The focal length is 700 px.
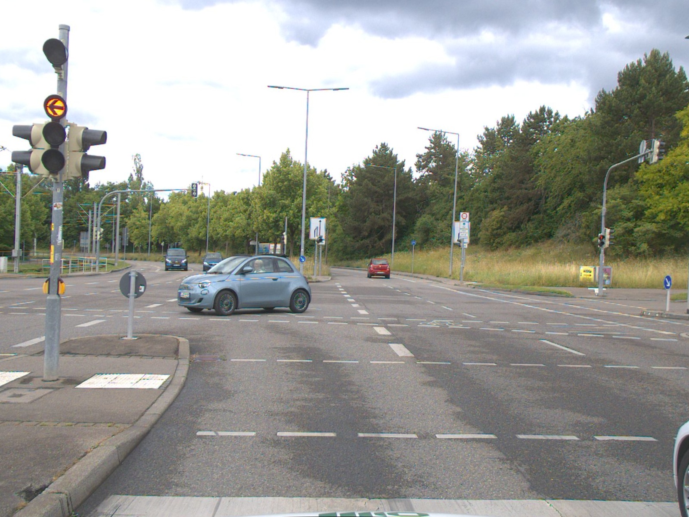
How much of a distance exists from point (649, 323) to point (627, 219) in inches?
1415

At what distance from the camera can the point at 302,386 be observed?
816cm

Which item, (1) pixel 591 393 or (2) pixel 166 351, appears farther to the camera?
(2) pixel 166 351

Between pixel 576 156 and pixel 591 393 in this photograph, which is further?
pixel 576 156

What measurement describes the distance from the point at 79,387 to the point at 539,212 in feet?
228

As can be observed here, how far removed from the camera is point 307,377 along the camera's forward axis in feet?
28.8

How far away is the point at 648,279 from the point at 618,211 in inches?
502

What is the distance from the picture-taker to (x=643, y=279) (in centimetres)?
3806

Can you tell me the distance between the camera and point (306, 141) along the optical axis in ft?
140

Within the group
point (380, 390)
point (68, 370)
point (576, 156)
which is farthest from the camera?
point (576, 156)

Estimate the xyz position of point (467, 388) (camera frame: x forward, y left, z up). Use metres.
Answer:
(8.16, -1.44, -1.45)

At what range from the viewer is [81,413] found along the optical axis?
6.46 meters

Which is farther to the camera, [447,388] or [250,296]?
[250,296]

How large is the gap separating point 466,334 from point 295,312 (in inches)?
238

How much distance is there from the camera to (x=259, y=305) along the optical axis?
714 inches

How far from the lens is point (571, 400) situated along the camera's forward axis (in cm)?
764

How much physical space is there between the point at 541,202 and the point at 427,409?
216 feet

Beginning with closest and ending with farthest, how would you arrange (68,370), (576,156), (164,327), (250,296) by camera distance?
(68,370) → (164,327) → (250,296) → (576,156)

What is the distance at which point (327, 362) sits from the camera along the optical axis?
32.7 feet

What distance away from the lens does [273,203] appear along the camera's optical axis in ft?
203

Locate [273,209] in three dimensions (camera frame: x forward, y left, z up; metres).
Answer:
(61.30, 6.31, 4.12)

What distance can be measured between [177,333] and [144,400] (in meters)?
6.29

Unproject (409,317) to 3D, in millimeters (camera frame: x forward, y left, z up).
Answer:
(18023, -1685, -1458)
